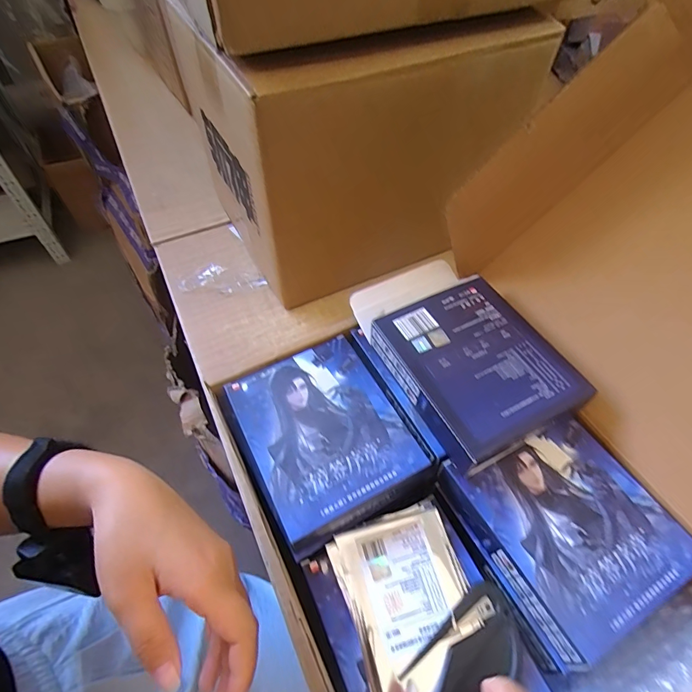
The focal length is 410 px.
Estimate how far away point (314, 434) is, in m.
0.277
